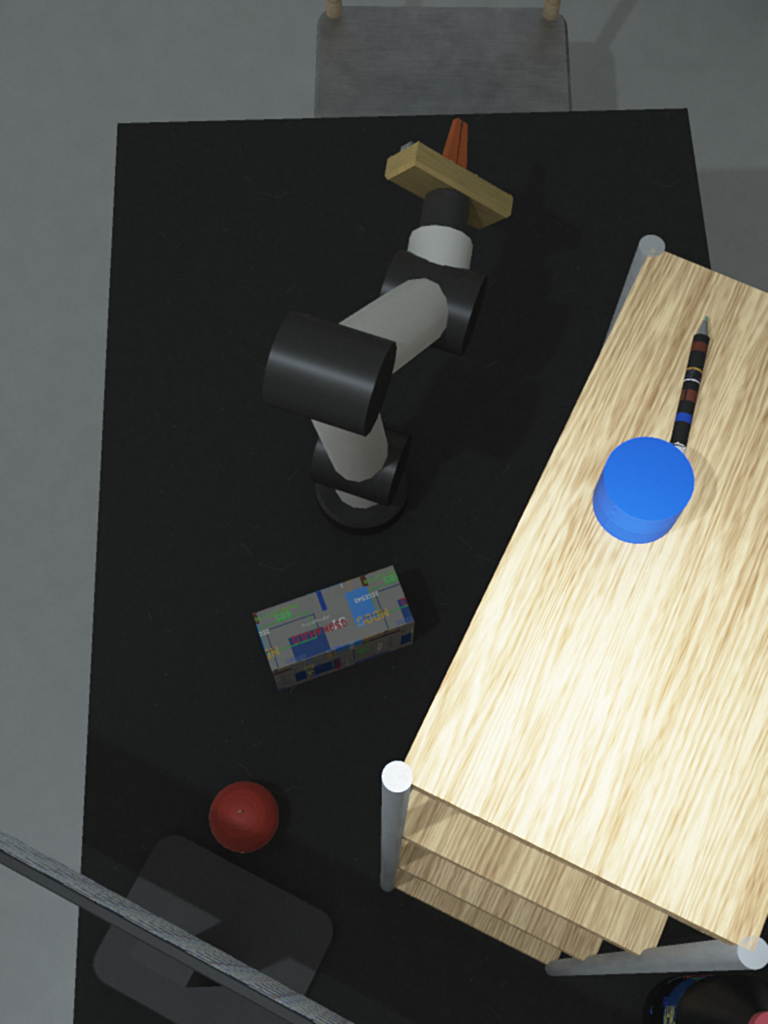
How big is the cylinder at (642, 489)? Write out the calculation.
Actual span ≈ 5.9 cm
Endpoints: (618, 539), (667, 442)
Apparent span = √((667 - 618)² + (539 - 442)²) = 109 px
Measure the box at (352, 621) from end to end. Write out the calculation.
Actual span ≈ 16.2 cm
Endpoints: (266, 652), (407, 603)
Apparent span = √((407 - 266)² + (652 - 603)²) = 149 px
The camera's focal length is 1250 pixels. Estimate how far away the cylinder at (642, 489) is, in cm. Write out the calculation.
Distance from the camera = focal length × actual span / apparent span = 1250 × 5.9 / 109 = 67.7 cm
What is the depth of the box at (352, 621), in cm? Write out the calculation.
Distance from the camera = focal length × actual span / apparent span = 1250 × 16.2 / 149 = 135.9 cm
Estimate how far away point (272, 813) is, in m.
1.326
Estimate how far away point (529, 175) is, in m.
1.676
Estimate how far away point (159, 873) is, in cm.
134.5
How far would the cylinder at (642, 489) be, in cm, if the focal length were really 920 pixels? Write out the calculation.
Distance from the camera = focal length × actual span / apparent span = 920 × 5.9 / 109 = 49.8 cm
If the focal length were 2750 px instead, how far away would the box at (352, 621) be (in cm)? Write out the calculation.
Distance from the camera = focal length × actual span / apparent span = 2750 × 16.2 / 149 = 299.0 cm
